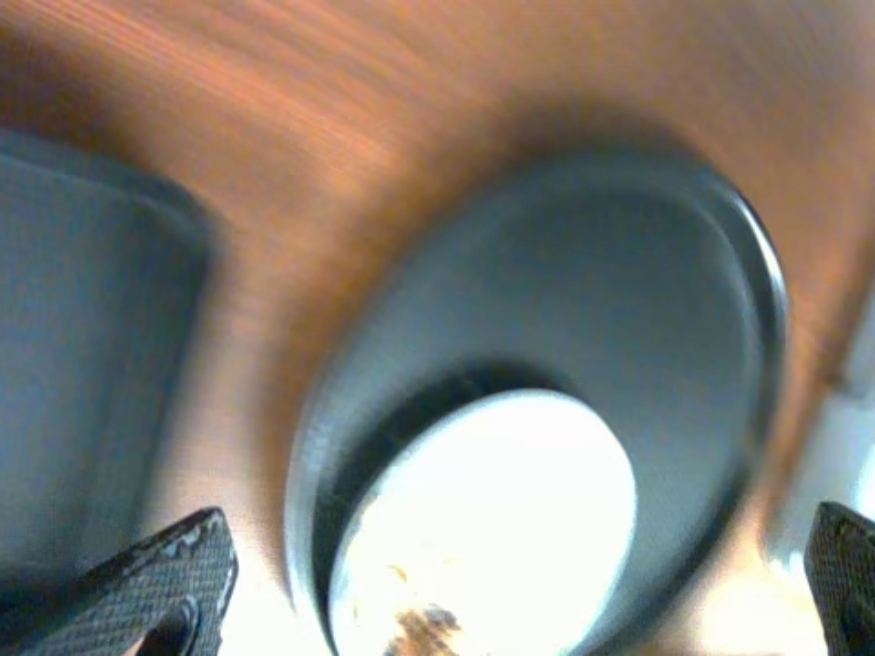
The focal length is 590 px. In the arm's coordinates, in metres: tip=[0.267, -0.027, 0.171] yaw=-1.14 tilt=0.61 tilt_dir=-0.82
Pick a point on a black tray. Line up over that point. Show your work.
Black tray: pixel (75, 239)
Where the gripper would land: (274, 306)
Offset right in the picture ≈ -0.061 m
Offset up in the picture ≈ 0.032 m
Picture right, in the arm's axes = (cos(yaw), sin(yaw)) = (cos(-1.14), sin(-1.14)) = (0.418, -0.909)
Picture up, in the arm's axes = (-sin(yaw), cos(yaw)) = (0.909, 0.418)
Move = offset right × picture right + offset up × picture up = -0.061 × (0.418, -0.909) + 0.032 × (0.909, 0.418) = (0.004, 0.069) m
Target = tip + move = (0.267, -0.027) + (0.004, 0.069) = (0.271, 0.042) m
Distance to move = √(0.004² + 0.069²) = 0.069 m
Lined up before the move (within 0.02 m)? 0.069 ≥ 0.02, so no
